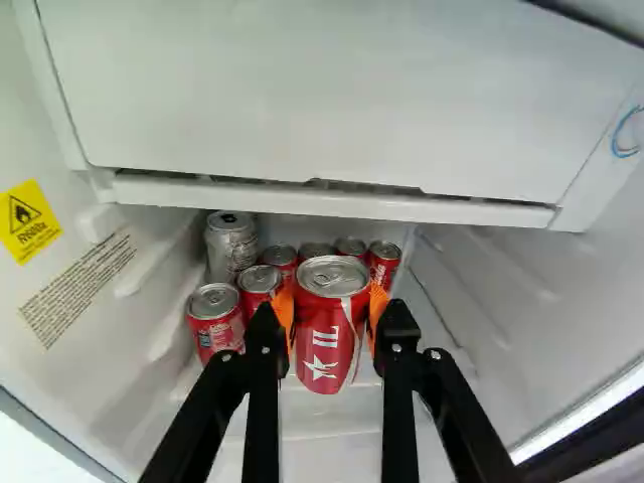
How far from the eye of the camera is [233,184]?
0.158 m

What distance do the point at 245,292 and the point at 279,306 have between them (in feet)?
0.443

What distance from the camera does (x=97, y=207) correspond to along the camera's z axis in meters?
0.149

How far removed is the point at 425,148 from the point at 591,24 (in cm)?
10.9

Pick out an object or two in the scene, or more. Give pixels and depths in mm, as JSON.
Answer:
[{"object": "red can", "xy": [327, 348], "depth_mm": 182}, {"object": "silver can", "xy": [231, 245], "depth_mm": 297}]

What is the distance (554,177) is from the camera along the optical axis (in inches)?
7.04

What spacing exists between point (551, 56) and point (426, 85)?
0.074 metres

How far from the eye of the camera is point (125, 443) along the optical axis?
0.621ft

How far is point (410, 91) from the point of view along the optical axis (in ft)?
0.426

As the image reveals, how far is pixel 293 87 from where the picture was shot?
0.393 ft

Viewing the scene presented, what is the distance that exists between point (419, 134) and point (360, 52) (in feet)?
0.179

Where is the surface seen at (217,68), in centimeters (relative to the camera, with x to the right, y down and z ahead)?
(-5.4, -8.7, 11.3)

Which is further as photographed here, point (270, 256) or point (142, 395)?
point (270, 256)

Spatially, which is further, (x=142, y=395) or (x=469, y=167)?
(x=142, y=395)

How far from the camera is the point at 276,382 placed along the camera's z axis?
0.110m

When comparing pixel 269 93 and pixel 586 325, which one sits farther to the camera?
pixel 586 325

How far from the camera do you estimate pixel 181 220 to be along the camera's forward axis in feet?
0.845

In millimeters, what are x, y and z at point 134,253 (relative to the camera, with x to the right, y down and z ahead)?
(-157, 0, 189)
